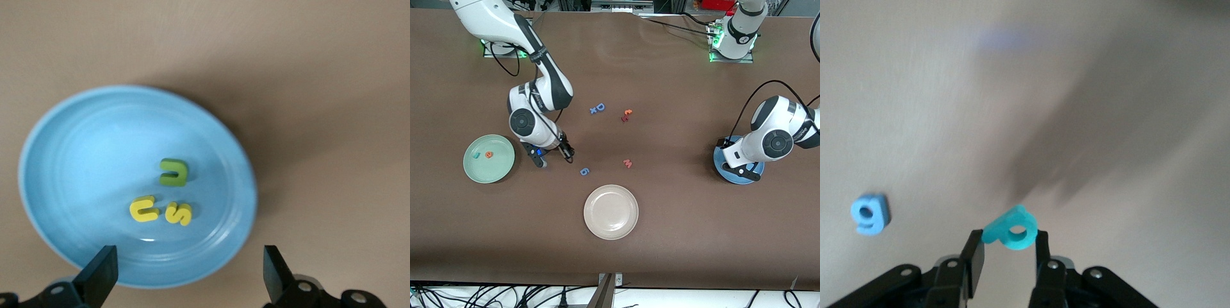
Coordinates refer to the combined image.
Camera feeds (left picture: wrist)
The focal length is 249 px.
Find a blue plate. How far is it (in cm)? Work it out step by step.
Pixel: (83, 167)
Endpoints: (27, 138), (249, 232)
Size in the image = sqrt((249 - 27)^2 + (232 - 138)^2) = 241 px
Real size: about 19.5 cm
Distance from the camera = focal length * real size / size in the image = 249 * 19.5 / 241 = 20.1 cm
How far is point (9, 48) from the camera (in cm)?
18.5
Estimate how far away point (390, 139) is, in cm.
21.4
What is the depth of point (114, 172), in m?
0.221
